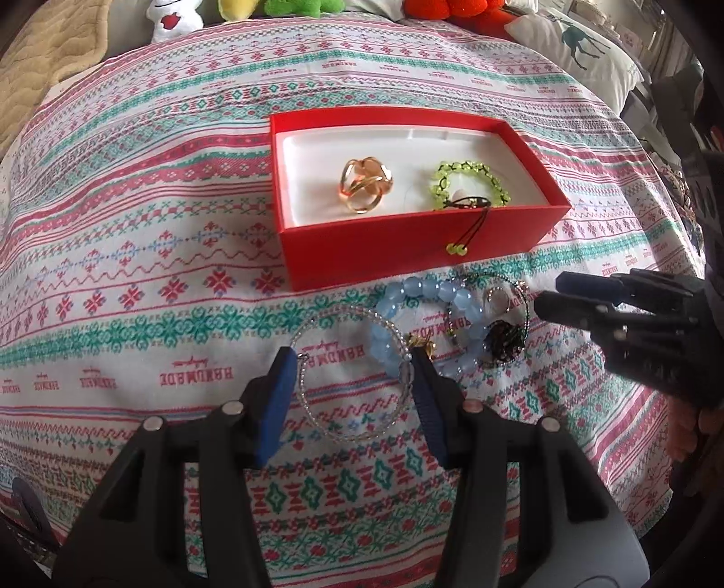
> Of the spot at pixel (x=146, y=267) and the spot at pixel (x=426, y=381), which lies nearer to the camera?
the spot at pixel (x=426, y=381)
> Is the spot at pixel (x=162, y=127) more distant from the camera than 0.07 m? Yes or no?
yes
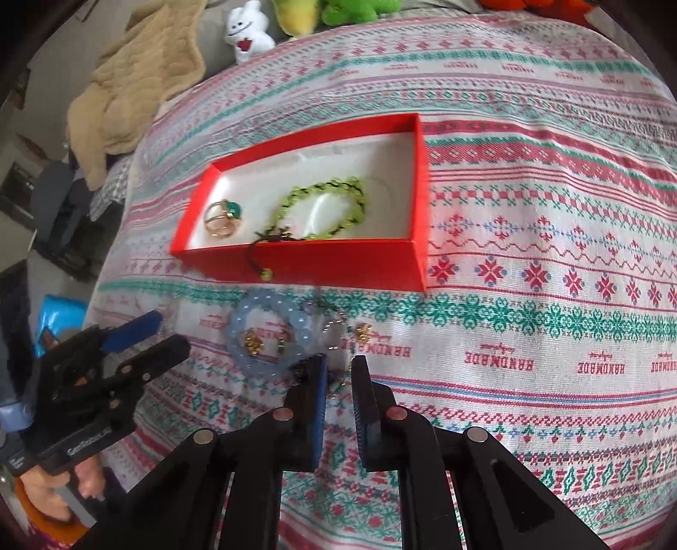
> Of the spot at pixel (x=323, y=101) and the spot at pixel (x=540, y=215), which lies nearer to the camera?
the spot at pixel (x=540, y=215)
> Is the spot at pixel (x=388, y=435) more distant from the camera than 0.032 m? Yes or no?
yes
